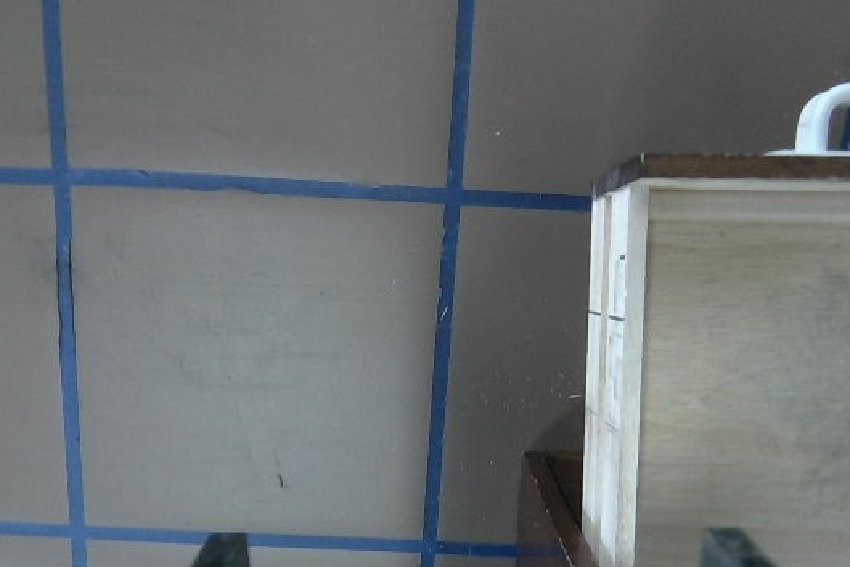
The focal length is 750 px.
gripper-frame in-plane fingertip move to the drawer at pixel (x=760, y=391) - 15.0 cm to the right / 2.1 cm down.
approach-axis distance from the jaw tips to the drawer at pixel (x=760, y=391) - 21.2 cm.
